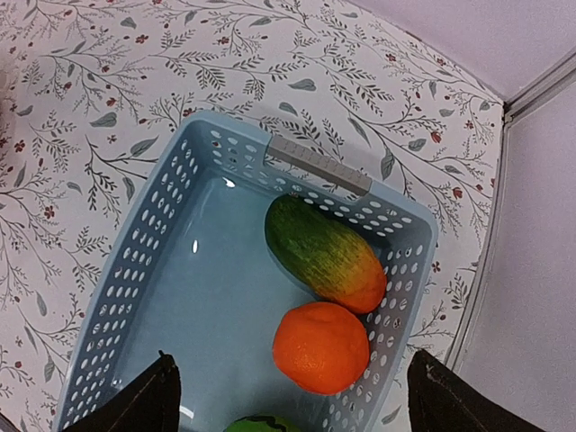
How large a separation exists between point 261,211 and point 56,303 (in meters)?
0.23

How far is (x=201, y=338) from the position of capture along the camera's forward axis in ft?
0.81

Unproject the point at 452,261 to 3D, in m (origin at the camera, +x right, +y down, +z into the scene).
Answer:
(0.181, 0.053, 0.305)

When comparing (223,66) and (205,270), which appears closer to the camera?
(205,270)

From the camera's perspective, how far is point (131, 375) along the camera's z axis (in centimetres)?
22.7

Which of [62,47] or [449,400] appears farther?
[62,47]

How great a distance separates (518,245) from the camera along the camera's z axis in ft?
1.03

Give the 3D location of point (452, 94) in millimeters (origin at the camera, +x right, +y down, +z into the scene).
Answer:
(230, -169, 368)

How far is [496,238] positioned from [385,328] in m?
0.24

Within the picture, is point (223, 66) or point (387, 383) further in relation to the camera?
point (223, 66)

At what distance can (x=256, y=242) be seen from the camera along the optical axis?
275 mm

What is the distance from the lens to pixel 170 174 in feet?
0.69

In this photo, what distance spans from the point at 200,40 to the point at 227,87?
0.280 feet

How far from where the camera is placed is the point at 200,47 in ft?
1.06

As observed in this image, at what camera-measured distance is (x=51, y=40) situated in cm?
29.6

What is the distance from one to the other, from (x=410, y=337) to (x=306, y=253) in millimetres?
153

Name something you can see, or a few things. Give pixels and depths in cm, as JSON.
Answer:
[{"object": "mango", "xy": [323, 254], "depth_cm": 22.9}]

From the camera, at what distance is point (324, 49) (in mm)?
348
